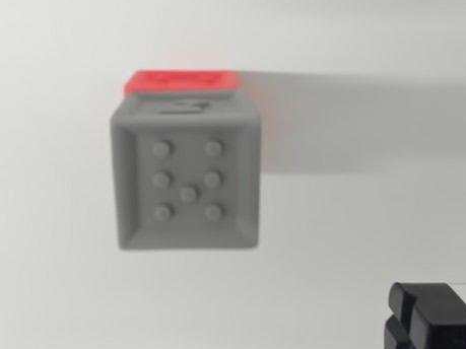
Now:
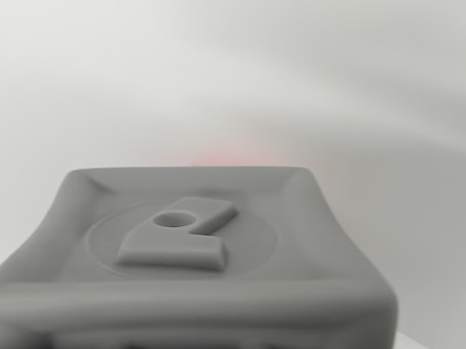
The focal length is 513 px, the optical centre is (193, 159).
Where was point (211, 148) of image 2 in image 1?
[147, 49]
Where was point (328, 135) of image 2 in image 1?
[239, 4]
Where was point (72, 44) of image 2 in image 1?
[5, 0]
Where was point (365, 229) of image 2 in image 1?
[302, 76]
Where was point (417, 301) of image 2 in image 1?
[373, 125]
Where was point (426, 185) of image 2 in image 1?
[339, 18]
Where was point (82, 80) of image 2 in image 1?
[24, 27]
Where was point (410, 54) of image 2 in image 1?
out of view
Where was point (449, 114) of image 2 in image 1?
out of view
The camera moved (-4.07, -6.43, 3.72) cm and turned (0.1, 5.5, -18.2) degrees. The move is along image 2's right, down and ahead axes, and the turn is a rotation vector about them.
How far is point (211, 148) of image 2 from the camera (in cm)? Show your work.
Match in image 1: (147, 49)
Lens distortion: small
Without the rotation = (147, 49) rotated by (-0.1, -5.5, 18.2) degrees = (135, 32)
Parallax in y = 32 - 148 = -116 px
Pixels from centre = 32 - 159 = -127 px
Depth = (focal length · move down - pixels from centre · move ahead) / parallax = (513 · (-6.43) - (-127) · 3.72) / (-116) = (-3298.59 - (-472.44)) / (-116) = -2826.15 / (-116) = 24.4 cm
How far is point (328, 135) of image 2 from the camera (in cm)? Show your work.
Match in image 1: (239, 4)
Lens distortion: small
Without the rotation = (239, 4) rotated by (-0.1, -5.5, 18.2) degrees = (236, 20)
Parallax in y = 20 - 135 = -115 px
Pixels from centre = 20 - 159 = -139 px
Depth = (focal length · move down - pixels from centre · move ahead) / parallax = (513 · (-6.43) - (-139) · 3.72) / (-115) = (-3298.59 - (-517.08)) / (-115) = -2781.51 / (-115) = 24.2 cm
